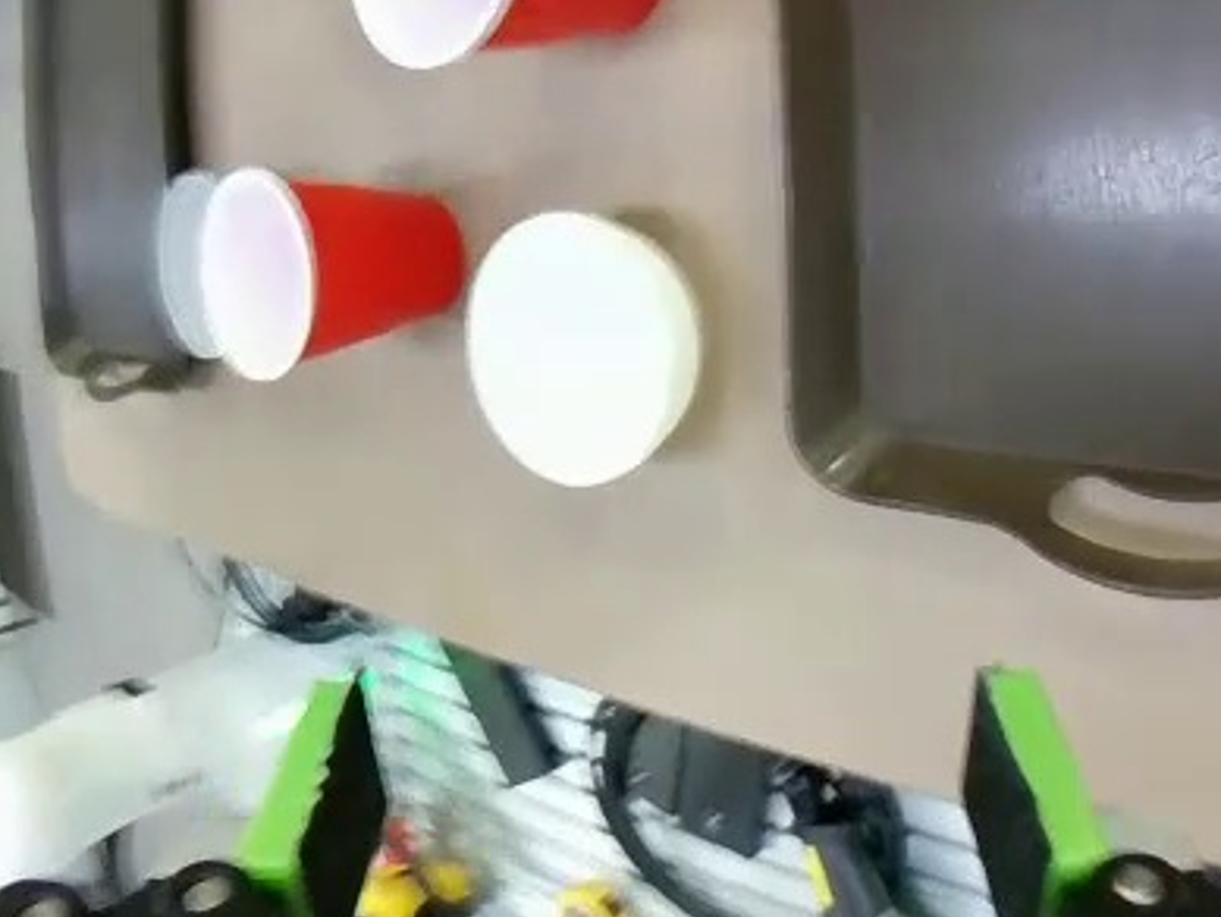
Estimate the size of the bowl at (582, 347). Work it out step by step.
Actual span ≈ 11.3 cm
Edge pixels: (583, 211), (583, 485)
Span in pixels = 485 − 211 = 274 px
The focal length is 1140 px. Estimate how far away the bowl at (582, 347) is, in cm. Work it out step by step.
Depth = focal length × actual span ÷ span in pixels = 1140 × 11.3 ÷ 274 = 47.0 cm
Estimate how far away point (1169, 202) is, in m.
0.346
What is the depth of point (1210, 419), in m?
0.348
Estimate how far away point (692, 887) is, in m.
0.752
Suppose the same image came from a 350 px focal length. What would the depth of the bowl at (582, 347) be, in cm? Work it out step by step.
Depth = focal length × actual span ÷ span in pixels = 350 × 11.3 ÷ 274 = 14.4 cm
